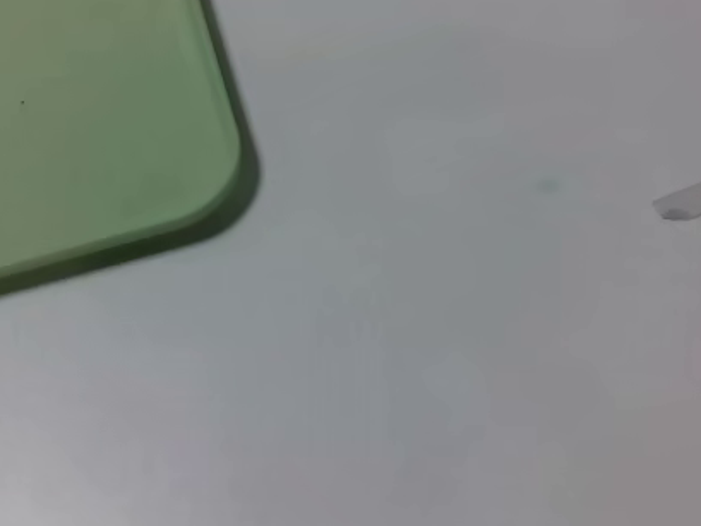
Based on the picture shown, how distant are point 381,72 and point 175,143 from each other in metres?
0.092

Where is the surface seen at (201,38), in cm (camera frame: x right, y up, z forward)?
(-6.4, 9.6, 44.0)

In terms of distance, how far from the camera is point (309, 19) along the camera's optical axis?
0.454 meters

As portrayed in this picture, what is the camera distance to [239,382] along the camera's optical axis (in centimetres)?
37.8

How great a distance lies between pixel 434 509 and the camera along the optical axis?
355 millimetres

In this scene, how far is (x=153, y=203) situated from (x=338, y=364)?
9.9cm

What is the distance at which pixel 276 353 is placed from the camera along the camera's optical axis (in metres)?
0.382

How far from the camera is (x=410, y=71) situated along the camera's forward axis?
439mm

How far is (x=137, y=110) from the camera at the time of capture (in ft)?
1.404

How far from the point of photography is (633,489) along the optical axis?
0.357 metres

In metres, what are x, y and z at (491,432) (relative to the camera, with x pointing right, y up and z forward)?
(0.048, -0.058, 0.367)

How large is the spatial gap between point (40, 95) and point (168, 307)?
11.6 cm

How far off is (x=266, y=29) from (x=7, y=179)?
0.422ft

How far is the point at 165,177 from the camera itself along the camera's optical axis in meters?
0.413

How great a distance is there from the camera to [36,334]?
38.9 cm

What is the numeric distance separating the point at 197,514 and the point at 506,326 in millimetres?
128

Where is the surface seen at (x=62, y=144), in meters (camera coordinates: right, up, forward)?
(-0.118, 0.049, 0.422)

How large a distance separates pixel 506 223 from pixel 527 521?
0.112 metres
